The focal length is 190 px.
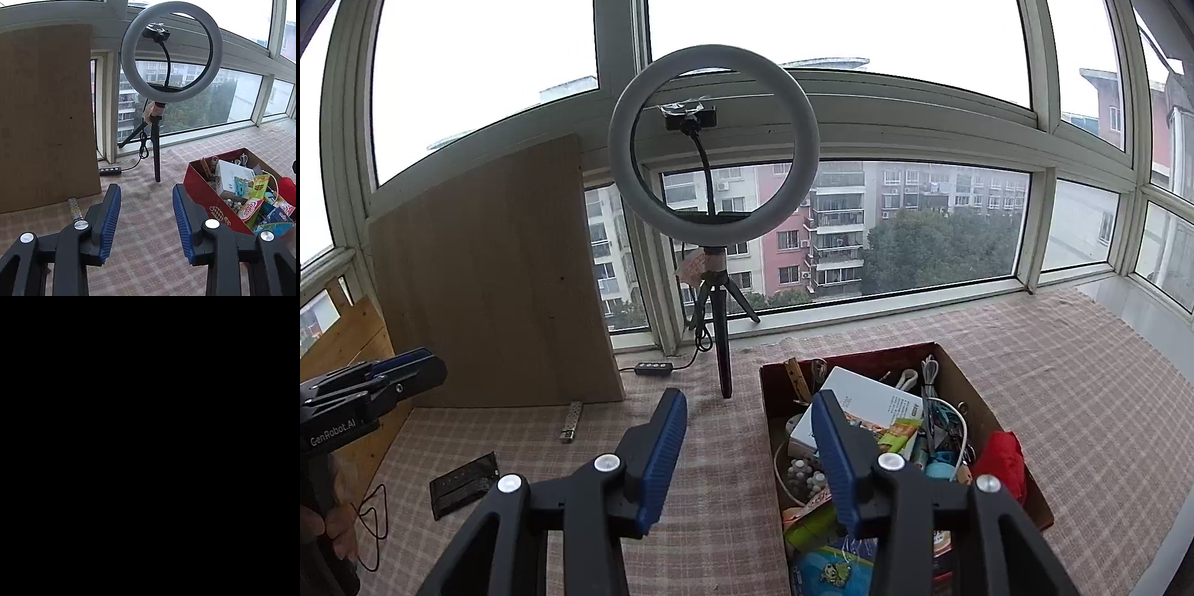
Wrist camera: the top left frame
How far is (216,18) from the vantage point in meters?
0.552

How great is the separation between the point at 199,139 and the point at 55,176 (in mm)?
582

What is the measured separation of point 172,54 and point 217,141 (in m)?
0.443

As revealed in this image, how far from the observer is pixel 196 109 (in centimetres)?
74.2

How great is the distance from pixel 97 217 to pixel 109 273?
0.966 feet

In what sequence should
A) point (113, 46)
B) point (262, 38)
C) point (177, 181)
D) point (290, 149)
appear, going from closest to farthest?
point (113, 46) → point (177, 181) → point (262, 38) → point (290, 149)

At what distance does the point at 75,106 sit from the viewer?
14.44 inches

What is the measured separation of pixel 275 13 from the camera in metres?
0.629

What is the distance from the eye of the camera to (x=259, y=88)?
894 millimetres

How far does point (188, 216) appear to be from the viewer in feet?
0.290

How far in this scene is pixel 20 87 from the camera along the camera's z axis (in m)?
0.292

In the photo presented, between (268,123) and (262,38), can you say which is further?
(268,123)

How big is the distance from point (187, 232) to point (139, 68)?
520mm

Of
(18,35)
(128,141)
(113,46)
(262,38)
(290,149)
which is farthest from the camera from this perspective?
(290,149)

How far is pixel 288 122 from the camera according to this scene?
1175 millimetres

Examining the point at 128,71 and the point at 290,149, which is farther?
the point at 290,149

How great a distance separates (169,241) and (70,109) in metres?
0.355

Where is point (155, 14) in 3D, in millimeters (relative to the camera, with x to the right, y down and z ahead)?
(15, -263, 297)

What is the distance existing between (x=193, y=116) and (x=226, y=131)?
0.719 feet

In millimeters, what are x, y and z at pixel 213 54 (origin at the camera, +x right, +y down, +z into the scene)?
(163, -229, 398)

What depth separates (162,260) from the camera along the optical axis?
1.084ft

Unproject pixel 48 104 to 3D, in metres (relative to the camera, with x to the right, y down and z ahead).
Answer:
(-0.205, -0.088, 0.334)
